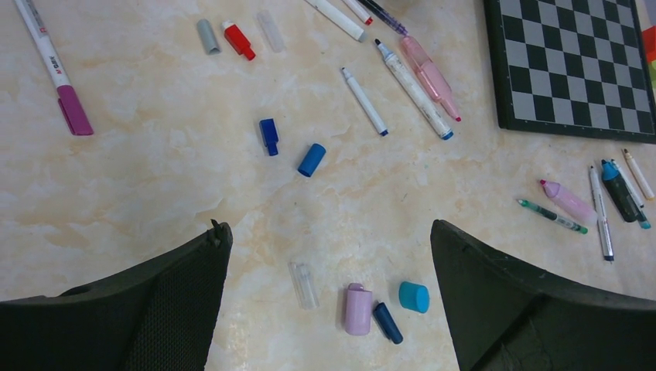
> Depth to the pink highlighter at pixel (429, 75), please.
about 385 millimeters
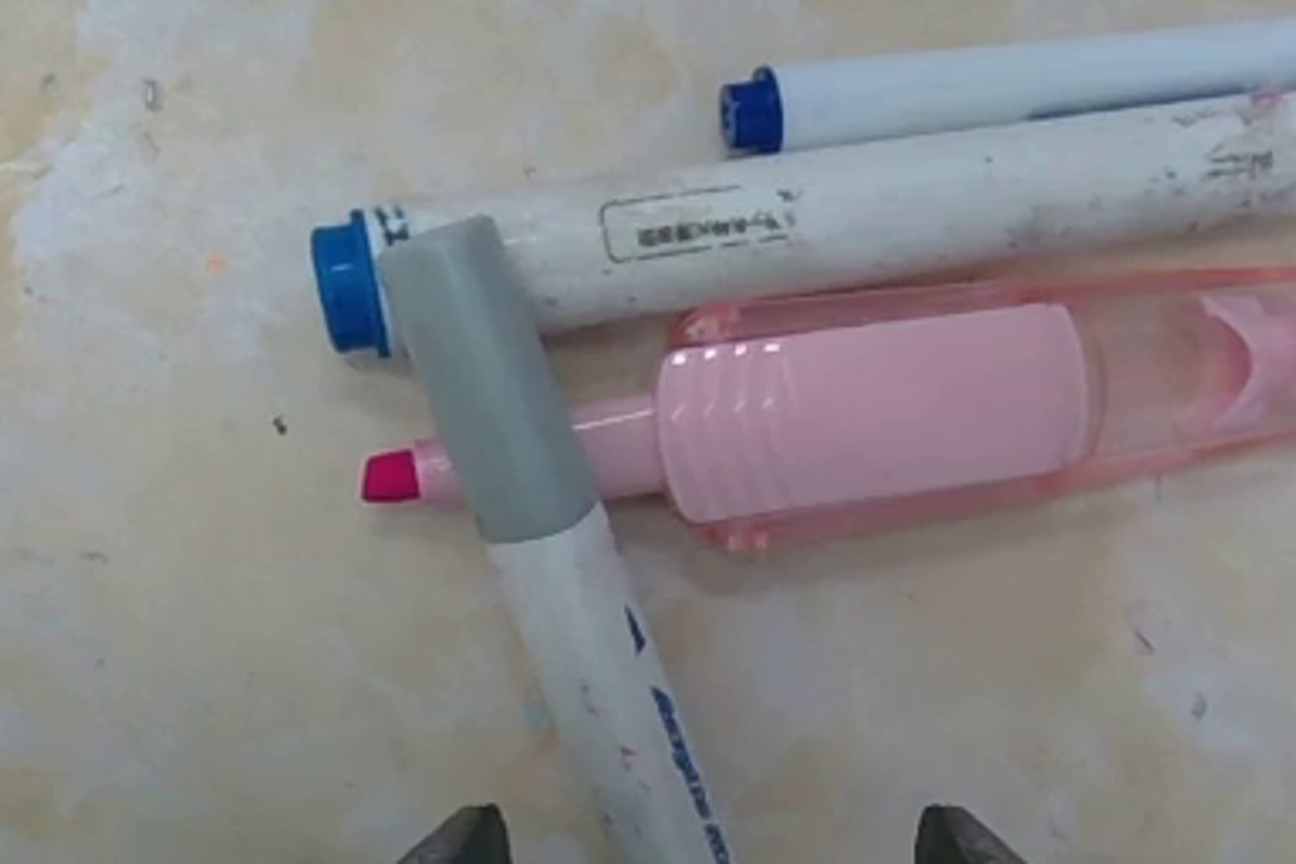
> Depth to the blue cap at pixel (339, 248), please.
about 146 millimeters
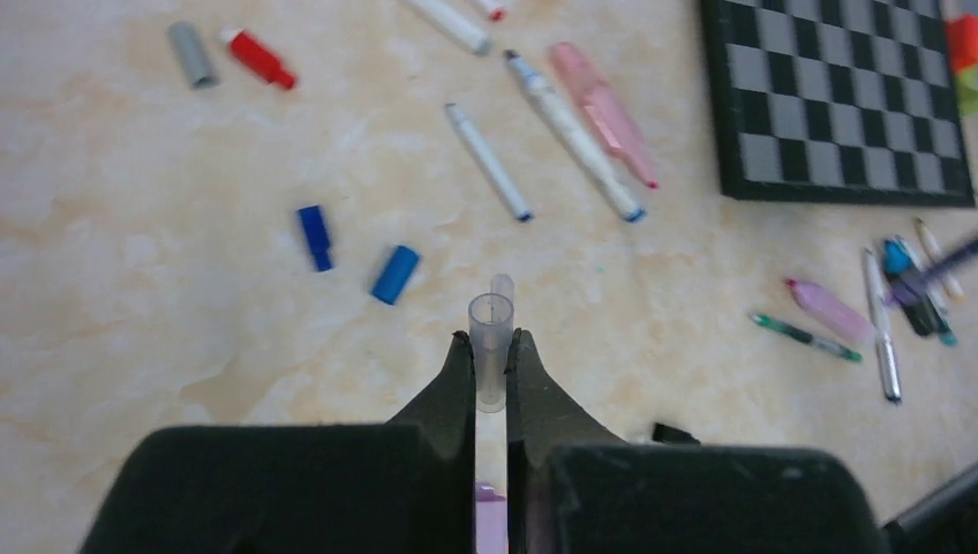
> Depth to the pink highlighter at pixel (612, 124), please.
about 334 millimeters
